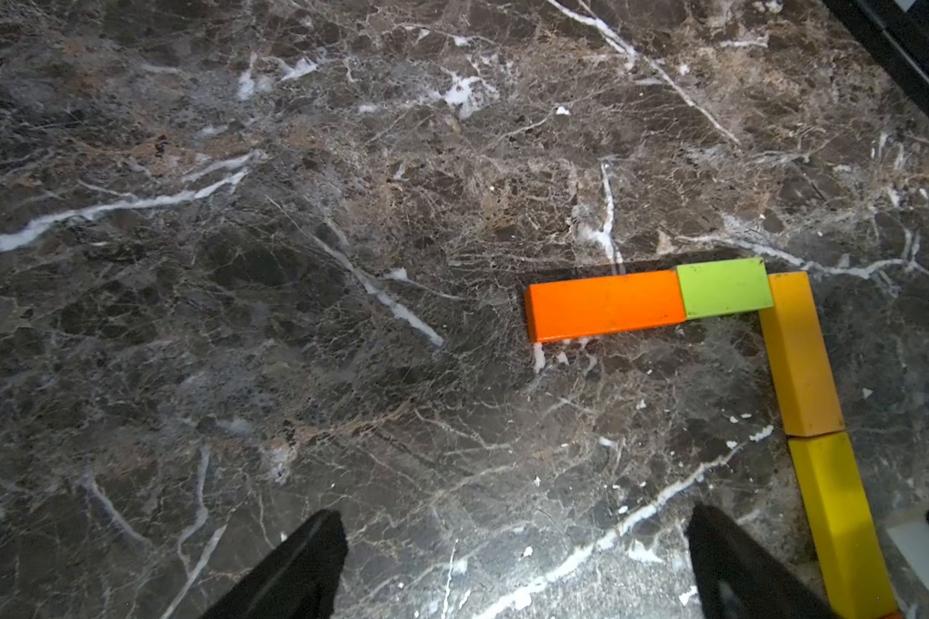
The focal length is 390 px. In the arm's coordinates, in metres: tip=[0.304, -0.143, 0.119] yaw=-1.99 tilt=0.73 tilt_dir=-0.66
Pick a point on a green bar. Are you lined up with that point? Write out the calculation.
Green bar: at (722, 288)
Where the gripper would land if it went straight down: (469, 463)
Gap right in the image ≈ 0.146 m
Gap up in the image ≈ 0.088 m
Image right, in the arm's axes = (cos(yaw), sin(yaw)) = (cos(-1.99), sin(-1.99)) = (-0.407, -0.913)
Image up, in the arm's axes = (-sin(yaw), cos(yaw)) = (0.913, -0.407)
Move = gap right × image right + gap up × image up = 0.146 × (-0.407, -0.913) + 0.088 × (0.913, -0.407) = (0.021, -0.169) m
Target = tip + move = (0.304, -0.143) + (0.021, -0.169) = (0.325, -0.312) m
Distance to move = √(0.021² + (-0.169)²) = 0.170 m
Lined up (within 0.02 m)? 0.170 ≥ 0.02, so no
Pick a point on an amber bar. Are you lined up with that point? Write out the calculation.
Amber bar: at (800, 353)
Where the gripper would land if it went straight down: (469, 463)
Gap right in the image ≈ 0.194 m
Gap up in the image ≈ 0.054 m
Image right, in the arm's axes = (cos(yaw), sin(yaw)) = (cos(-1.99), sin(-1.99)) = (-0.407, -0.913)
Image up, in the arm's axes = (-sin(yaw), cos(yaw)) = (0.913, -0.407)
Move = gap right × image right + gap up × image up = 0.194 × (-0.407, -0.913) + 0.054 × (0.913, -0.407) = (-0.030, -0.199) m
Target = tip + move = (0.304, -0.143) + (-0.030, -0.199) = (0.274, -0.342) m
Distance to move = √((-0.030)² + (-0.199)²) = 0.201 m
Lined up (within 0.02 m)? 0.201 ≥ 0.02, so no
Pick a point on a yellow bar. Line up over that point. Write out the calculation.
Yellow bar: at (836, 520)
Where the gripper would land if it went straight down: (469, 463)
Gap right in the image ≈ 0.203 m
Gap up in the image ≈ -0.033 m
Image right, in the arm's axes = (cos(yaw), sin(yaw)) = (cos(-1.99), sin(-1.99)) = (-0.407, -0.913)
Image up, in the arm's axes = (-sin(yaw), cos(yaw)) = (0.913, -0.407)
Move = gap right × image right + gap up × image up = 0.203 × (-0.407, -0.913) + (-0.033) × (0.913, -0.407) = (-0.113, -0.172) m
Target = tip + move = (0.304, -0.143) + (-0.113, -0.172) = (0.191, -0.315) m
Distance to move = √((-0.113)² + (-0.172)²) = 0.206 m
Already lined up (within 0.02 m)? 0.206 ≥ 0.02, so no
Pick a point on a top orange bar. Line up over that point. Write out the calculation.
Top orange bar: at (603, 304)
Where the gripper would land if it went straight down: (469, 463)
Gap right in the image ≈ 0.070 m
Gap up in the image ≈ 0.076 m
Image right, in the arm's axes = (cos(yaw), sin(yaw)) = (cos(-1.99), sin(-1.99)) = (-0.407, -0.913)
Image up, in the arm's axes = (-sin(yaw), cos(yaw)) = (0.913, -0.407)
Move = gap right × image right + gap up × image up = 0.070 × (-0.407, -0.913) + 0.076 × (0.913, -0.407) = (0.041, -0.095) m
Target = tip + move = (0.304, -0.143) + (0.041, -0.095) = (0.345, -0.238) m
Distance to move = √(0.041² + (-0.095)²) = 0.103 m
Already lined up (within 0.02 m)? 0.103 ≥ 0.02, so no
